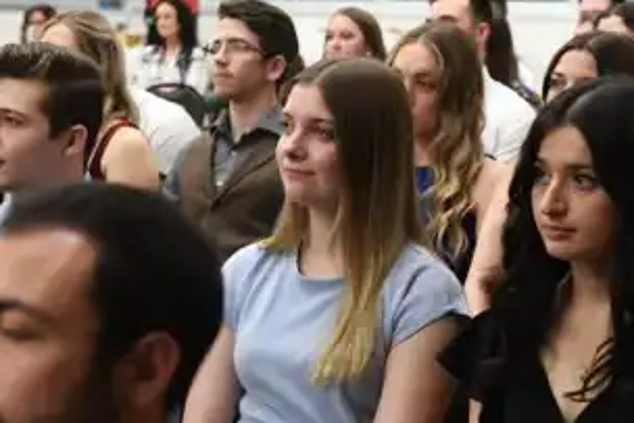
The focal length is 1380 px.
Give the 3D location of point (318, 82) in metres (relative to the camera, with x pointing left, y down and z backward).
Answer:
(0.00, -0.23, -2.44)

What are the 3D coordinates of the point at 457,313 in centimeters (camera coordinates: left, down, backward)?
(-24, 17, -232)

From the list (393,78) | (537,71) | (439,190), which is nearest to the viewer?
(393,78)

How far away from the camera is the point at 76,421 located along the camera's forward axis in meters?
1.13

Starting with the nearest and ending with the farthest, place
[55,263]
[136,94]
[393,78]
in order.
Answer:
[55,263] < [393,78] < [136,94]

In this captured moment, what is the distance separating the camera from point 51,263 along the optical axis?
1157mm

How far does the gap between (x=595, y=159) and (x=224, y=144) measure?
7.06 ft

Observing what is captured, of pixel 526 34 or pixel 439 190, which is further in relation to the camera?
pixel 526 34

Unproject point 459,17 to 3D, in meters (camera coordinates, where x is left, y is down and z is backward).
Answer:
(-0.51, -0.70, -4.99)

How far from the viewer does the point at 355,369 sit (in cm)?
228

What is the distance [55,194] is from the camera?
1214mm

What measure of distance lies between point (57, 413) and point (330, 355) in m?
1.19

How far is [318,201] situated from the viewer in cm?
241

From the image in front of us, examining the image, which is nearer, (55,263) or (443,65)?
(55,263)

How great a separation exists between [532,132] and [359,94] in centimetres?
38

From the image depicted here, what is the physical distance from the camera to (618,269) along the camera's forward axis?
201 centimetres

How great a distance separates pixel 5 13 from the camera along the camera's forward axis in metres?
12.1

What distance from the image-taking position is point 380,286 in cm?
233

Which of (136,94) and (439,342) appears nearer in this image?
(439,342)

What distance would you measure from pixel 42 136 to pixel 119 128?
103 centimetres

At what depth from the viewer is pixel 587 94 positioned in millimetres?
2036

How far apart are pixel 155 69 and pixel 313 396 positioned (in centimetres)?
515

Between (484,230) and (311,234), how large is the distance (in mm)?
777
